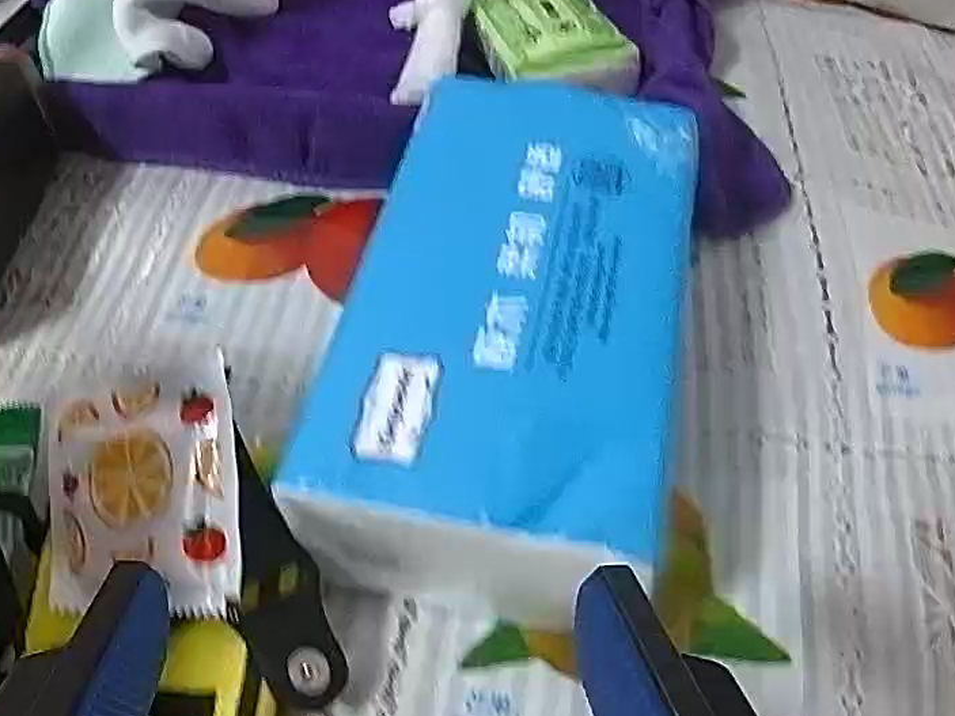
(1) What's the distance to the blue tissue pack at column 506, row 326 from the camera position in mm? A rough figure will do. Digits only.
Solution: 198
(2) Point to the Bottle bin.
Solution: Bottle bin not visible.
(3) At which pixel can you see a small green tissue pack, and how far away, in mm?
Solution: column 553, row 27, 320 millimeters
